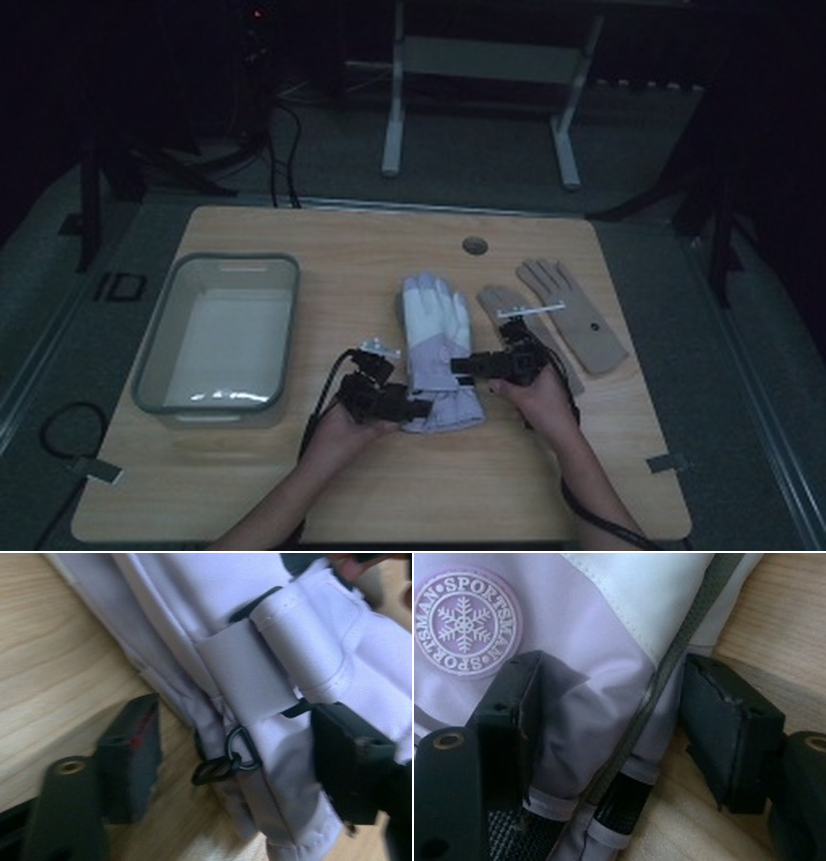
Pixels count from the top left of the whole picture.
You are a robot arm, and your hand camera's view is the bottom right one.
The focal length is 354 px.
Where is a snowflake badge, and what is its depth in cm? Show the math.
Pixel: (465, 623)
Endpoints: (465, 571), (465, 675)
Apparent size = 675 - 571 = 104 px
Real size ≈ 3.0 cm
Distance from the camera = focal length × real size / apparent size = 354 × 3.0 / 104 = 10.2 cm
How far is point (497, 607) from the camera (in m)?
0.101
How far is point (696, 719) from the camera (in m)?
0.084
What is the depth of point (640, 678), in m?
0.091
